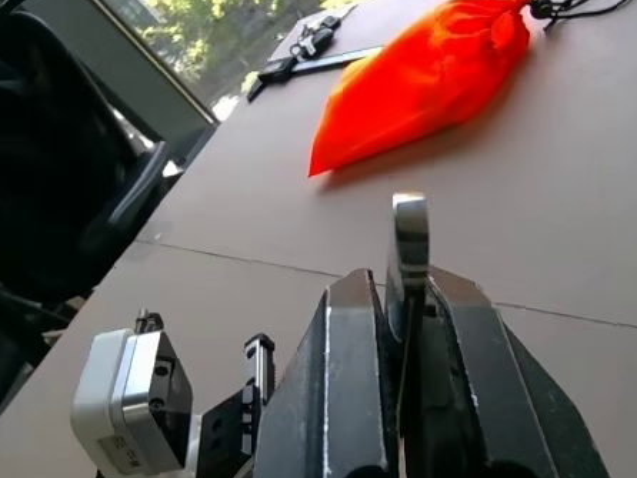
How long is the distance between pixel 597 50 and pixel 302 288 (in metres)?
0.273

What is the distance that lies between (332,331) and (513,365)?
23mm

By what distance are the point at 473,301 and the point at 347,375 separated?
0.076 feet

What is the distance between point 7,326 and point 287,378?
46.90 inches

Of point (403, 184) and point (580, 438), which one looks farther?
point (403, 184)

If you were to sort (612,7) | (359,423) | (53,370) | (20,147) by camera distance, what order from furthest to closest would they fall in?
(20,147) > (53,370) > (612,7) > (359,423)

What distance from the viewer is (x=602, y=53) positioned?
38.4 cm

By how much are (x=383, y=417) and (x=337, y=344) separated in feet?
0.043

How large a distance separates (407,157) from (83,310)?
1.461 ft

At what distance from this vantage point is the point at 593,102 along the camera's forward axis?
0.361 m

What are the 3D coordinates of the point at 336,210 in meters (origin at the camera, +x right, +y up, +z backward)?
(0.015, 0.023, -0.467)

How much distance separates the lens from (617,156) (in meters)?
0.318

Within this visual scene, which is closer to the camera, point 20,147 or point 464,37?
point 464,37

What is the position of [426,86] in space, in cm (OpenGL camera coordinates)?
(8.0, 11.3, -41.8)

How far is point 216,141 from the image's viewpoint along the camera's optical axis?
0.749 meters

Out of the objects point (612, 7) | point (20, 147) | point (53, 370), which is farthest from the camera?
point (20, 147)

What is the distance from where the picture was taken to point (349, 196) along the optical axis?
0.469 meters

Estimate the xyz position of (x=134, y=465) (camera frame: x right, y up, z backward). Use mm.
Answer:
(-62, -77, -191)

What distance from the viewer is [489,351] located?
6.9 cm

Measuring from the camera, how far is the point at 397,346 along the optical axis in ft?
0.243

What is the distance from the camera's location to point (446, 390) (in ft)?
0.215

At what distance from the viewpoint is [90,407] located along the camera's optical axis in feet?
0.600

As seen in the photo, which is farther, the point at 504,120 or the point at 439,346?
the point at 504,120
